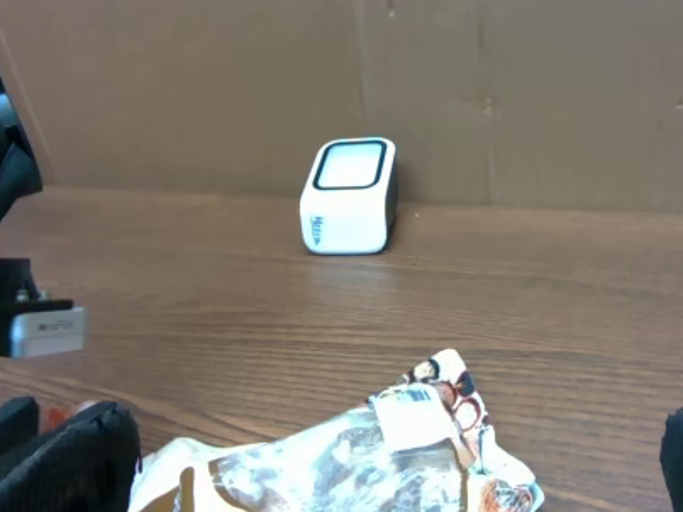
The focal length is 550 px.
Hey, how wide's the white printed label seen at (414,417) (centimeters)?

roughly 3.7cm

